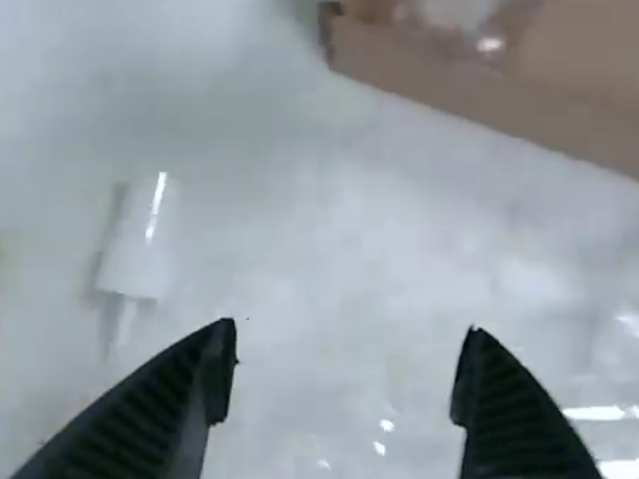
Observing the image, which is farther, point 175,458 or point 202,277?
point 202,277

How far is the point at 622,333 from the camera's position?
204 mm

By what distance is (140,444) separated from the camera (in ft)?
0.32

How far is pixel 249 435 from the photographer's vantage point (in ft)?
0.68

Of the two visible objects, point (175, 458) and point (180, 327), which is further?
point (180, 327)

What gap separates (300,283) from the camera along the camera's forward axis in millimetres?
213

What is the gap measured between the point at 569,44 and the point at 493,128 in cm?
3.6

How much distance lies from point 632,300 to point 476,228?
2.06 inches

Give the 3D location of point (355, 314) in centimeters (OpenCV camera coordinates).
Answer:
(1.2, 2.5, 21.0)

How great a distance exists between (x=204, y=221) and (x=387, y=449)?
97 mm

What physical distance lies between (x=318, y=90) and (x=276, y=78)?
0.01 metres

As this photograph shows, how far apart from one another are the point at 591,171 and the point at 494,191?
30mm

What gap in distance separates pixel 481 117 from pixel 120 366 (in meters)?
0.14

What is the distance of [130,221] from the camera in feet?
0.72

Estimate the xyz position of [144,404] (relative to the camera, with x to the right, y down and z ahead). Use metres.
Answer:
(-0.030, 0.028, 0.107)

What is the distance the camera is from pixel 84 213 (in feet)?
0.72

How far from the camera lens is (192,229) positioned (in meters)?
0.22

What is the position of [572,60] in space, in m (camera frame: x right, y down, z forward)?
(0.081, -0.057, 0.214)

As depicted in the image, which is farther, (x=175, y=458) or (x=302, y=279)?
(x=302, y=279)

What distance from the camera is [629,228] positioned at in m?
0.21

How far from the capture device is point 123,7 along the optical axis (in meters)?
0.23
